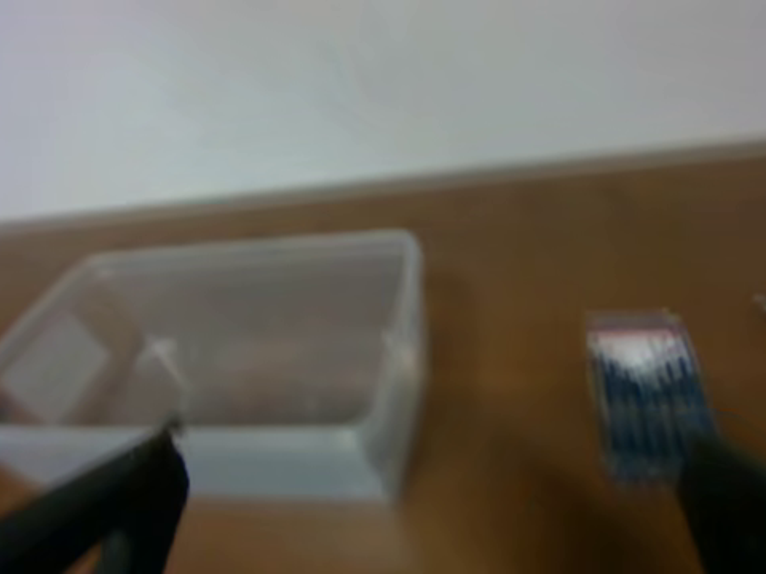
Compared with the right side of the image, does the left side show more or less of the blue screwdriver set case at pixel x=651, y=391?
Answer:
less
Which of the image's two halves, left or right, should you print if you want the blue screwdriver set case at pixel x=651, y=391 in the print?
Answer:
right
